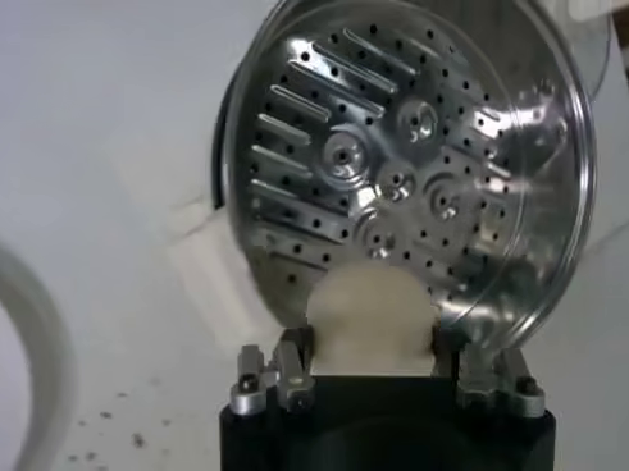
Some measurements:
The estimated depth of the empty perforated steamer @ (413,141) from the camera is 35.4 centimeters.
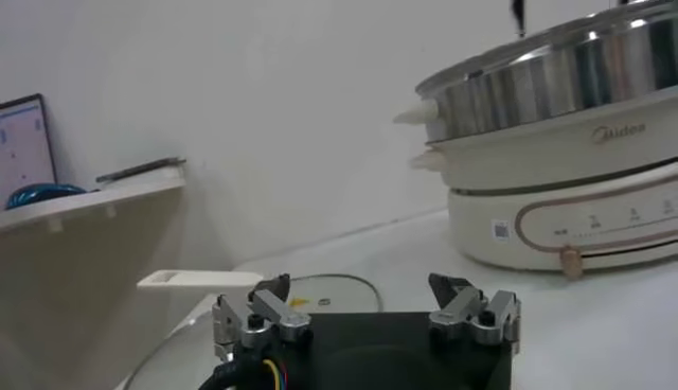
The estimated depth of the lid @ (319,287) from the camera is 49.5 centimeters.
